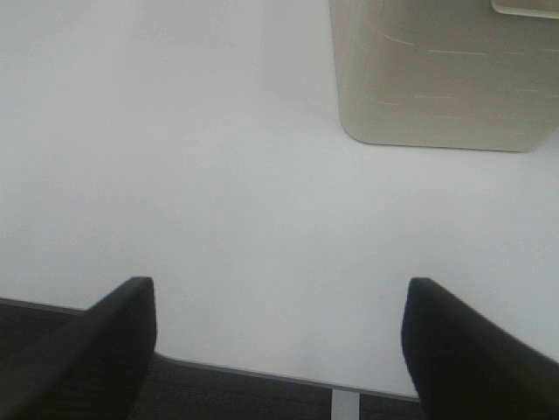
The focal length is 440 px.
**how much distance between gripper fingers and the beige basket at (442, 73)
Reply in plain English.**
Straight-line range from the fingertips to the beige basket at (442, 73): 31.2 cm.

